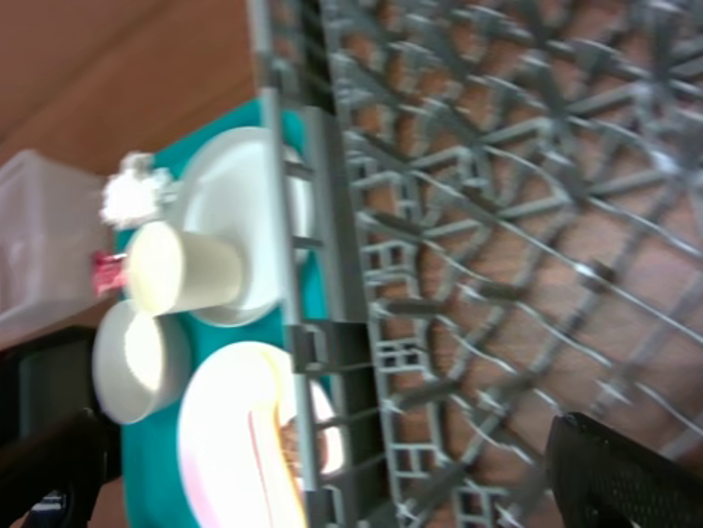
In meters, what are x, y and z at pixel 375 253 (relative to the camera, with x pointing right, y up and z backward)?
(0.017, 0.008, -0.354)

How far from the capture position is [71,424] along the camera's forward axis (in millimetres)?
83

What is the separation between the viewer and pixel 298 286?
293 mm

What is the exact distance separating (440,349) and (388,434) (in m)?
0.07

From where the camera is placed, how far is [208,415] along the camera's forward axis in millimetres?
441

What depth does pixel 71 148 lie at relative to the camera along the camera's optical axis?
26.06 inches

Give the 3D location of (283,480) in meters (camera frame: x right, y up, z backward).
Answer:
(-0.057, -0.180, -0.394)

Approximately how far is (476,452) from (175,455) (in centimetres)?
31.6

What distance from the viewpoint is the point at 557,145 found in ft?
0.98

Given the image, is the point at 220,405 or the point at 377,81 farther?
the point at 220,405

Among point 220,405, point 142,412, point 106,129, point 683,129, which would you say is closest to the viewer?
point 683,129

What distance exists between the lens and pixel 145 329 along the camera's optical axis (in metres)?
0.49

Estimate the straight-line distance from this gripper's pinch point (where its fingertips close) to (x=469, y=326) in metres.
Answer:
0.24

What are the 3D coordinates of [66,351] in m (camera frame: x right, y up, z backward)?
(-0.376, -0.115, -0.604)

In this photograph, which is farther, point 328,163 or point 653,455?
point 328,163

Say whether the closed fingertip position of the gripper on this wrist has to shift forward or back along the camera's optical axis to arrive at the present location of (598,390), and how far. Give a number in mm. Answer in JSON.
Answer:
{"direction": "forward", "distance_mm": 184}

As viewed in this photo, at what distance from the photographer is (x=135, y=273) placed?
395mm

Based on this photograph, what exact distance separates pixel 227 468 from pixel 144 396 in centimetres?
13.4

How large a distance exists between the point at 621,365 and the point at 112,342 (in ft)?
1.53

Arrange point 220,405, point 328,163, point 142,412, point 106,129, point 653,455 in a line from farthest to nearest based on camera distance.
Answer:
1. point 106,129
2. point 142,412
3. point 220,405
4. point 328,163
5. point 653,455

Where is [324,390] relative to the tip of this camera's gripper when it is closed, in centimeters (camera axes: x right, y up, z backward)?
(-1.3, -4.8, -21.5)

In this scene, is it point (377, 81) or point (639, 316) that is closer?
point (639, 316)

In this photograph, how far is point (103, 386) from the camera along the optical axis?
48.8cm

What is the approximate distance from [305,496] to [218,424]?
196 mm

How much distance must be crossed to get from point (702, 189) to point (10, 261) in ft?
2.84

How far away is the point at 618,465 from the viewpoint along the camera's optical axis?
7.5cm

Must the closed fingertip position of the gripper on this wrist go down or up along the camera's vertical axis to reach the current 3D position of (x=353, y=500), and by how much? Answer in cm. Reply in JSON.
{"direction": "down", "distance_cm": 11.0}
